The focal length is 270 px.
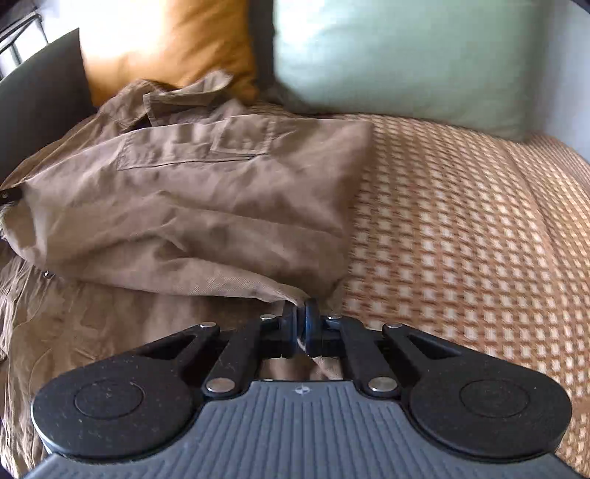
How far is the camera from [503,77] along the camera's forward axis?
0.748 ft

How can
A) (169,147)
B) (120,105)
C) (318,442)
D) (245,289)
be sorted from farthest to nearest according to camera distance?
(120,105)
(169,147)
(245,289)
(318,442)

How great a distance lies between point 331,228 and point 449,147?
211 mm

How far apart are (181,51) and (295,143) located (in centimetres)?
25.2

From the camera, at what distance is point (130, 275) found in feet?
0.602

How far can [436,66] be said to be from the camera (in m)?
0.253

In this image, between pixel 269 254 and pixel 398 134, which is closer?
pixel 269 254

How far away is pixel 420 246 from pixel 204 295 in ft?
0.560

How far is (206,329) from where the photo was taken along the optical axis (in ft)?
0.285

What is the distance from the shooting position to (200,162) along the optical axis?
0.767ft

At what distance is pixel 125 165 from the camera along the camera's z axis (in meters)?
0.228

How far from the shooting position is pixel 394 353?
0.255ft

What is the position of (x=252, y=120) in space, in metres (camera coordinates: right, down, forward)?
(-0.050, -0.134, 0.257)

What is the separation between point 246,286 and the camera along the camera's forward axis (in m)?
0.155

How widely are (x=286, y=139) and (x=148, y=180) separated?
138 mm

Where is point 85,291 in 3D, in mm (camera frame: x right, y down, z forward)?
(-193, 36, 189)

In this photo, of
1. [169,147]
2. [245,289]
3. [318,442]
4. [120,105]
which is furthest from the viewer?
[120,105]

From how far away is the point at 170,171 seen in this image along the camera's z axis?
22.7 centimetres

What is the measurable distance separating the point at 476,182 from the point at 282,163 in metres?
0.212

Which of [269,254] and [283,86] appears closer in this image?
[269,254]

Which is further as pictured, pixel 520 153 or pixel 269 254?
pixel 520 153

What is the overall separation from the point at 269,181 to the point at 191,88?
0.769 feet

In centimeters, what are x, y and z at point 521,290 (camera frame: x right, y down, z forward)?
(19.3, 3.5, 18.3)
